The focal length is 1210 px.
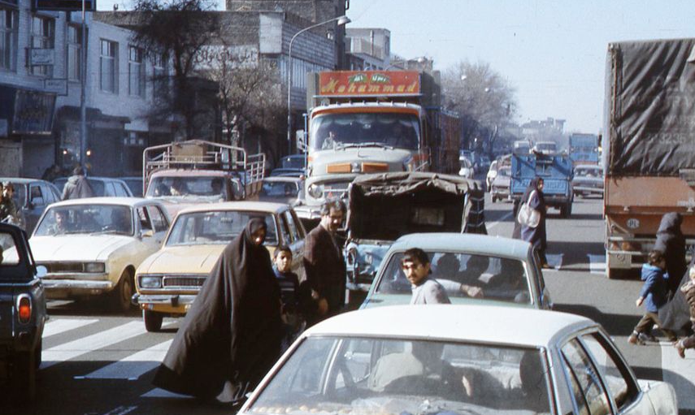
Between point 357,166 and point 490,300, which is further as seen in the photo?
point 357,166

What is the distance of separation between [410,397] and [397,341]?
0.89 ft

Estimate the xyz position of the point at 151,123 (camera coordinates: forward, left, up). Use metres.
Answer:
(52.53, 8.42, 3.60)

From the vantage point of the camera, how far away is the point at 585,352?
5.85 metres

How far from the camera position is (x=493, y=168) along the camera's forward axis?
59.5 meters

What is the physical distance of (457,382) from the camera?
17.9 ft

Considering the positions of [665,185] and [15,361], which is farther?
[665,185]

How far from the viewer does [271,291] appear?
33.7 feet

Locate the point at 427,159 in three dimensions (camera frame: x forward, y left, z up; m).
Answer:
(27.01, -1.78, 1.07)

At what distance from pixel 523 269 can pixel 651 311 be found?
3.79 m

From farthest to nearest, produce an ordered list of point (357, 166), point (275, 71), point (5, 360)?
point (275, 71) > point (357, 166) > point (5, 360)

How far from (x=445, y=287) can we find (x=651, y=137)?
32.8ft

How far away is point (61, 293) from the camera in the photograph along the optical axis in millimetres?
16883

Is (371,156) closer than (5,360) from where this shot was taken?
No

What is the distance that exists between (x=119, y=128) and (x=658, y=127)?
35.5m

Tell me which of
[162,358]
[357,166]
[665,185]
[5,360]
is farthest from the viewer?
[357,166]

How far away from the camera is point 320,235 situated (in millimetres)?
12643

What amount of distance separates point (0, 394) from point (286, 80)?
6036cm

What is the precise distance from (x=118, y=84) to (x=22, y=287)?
42978 millimetres

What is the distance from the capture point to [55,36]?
4453 centimetres

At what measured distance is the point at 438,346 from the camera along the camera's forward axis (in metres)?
5.51

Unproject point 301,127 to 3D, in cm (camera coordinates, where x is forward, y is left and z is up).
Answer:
(6812, 259, 446)

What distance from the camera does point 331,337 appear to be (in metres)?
5.75
